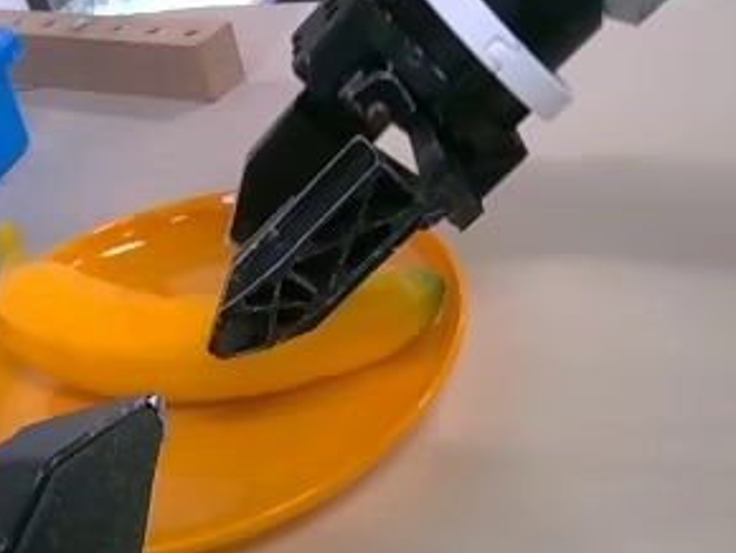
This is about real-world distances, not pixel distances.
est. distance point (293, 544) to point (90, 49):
0.41 m
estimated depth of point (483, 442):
0.31 m
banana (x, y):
(118, 331)
